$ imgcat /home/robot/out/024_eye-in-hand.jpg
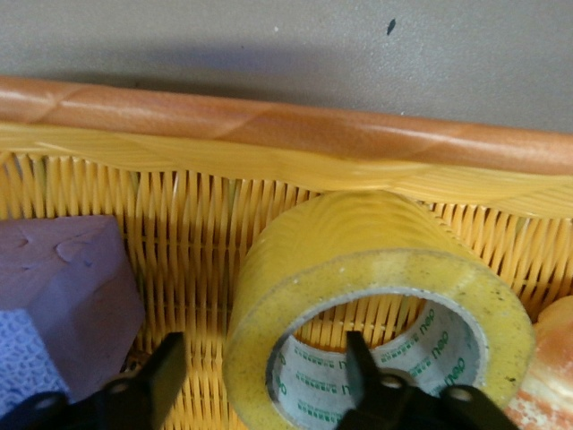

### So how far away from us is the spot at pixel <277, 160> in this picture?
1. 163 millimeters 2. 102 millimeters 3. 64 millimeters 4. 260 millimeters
2.

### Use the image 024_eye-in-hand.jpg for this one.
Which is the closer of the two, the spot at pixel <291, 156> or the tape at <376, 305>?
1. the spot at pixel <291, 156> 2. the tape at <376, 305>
1.

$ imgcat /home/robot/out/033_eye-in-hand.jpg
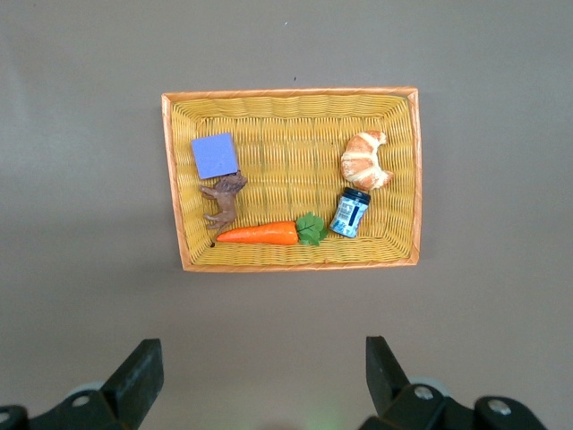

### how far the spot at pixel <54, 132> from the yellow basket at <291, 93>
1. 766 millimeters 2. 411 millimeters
2.

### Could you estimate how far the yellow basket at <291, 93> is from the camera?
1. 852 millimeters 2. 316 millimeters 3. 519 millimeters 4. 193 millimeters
3.

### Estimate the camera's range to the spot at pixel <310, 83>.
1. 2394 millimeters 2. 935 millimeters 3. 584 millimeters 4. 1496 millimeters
3.

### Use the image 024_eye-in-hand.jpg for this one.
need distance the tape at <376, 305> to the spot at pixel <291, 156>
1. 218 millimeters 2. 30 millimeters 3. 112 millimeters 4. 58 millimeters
3.

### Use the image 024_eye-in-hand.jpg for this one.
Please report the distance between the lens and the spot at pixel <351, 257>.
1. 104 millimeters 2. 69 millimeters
1.

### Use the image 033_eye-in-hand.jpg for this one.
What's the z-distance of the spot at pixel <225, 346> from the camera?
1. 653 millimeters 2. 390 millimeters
1.

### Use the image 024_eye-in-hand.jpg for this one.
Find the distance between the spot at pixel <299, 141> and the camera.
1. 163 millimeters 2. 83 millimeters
2.

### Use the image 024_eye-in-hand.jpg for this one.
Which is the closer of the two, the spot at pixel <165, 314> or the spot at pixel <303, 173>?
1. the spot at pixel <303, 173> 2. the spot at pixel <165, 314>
1.

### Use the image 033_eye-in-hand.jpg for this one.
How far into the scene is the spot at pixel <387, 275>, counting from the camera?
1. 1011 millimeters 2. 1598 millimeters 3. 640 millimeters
3.

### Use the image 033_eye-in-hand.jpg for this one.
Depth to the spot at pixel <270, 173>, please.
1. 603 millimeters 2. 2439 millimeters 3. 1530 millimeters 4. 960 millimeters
1.

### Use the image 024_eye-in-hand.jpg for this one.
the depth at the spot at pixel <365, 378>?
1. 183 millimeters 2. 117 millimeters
2.

